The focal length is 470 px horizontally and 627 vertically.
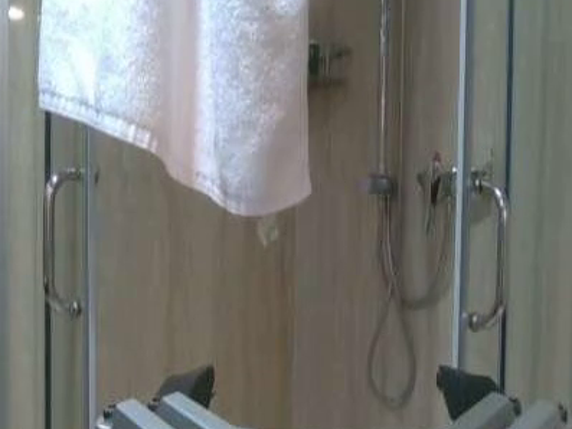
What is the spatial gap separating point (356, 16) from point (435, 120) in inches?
13.33

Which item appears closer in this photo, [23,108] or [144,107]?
[144,107]

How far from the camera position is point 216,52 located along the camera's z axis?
51.0cm

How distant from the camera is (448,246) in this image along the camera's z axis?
1.158 m

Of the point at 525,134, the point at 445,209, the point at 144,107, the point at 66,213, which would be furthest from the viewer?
the point at 445,209

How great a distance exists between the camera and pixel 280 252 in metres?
1.498

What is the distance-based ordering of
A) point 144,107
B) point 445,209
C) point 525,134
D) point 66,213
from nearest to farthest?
1. point 144,107
2. point 66,213
3. point 525,134
4. point 445,209

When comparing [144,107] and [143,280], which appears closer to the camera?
[144,107]

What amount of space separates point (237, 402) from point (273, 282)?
0.958 ft

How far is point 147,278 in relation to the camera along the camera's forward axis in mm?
1224

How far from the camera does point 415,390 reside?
1.205 metres

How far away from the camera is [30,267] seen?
1008 millimetres

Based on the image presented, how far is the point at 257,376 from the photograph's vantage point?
1.449 m

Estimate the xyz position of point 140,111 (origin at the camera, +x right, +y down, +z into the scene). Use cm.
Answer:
(-14.9, -8.0, 49.1)

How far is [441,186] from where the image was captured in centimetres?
111.6

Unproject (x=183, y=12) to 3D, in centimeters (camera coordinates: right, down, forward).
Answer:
(-10.8, -16.3, 51.0)

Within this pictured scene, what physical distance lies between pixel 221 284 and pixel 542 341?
0.832 meters

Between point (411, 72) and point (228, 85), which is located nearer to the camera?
point (228, 85)

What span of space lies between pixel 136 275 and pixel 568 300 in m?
0.987

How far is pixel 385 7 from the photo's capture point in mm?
1255

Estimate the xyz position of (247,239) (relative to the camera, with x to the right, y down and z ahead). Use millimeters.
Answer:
(-113, 56, 1414)

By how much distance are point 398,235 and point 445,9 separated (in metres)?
0.441

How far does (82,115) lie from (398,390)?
981 mm
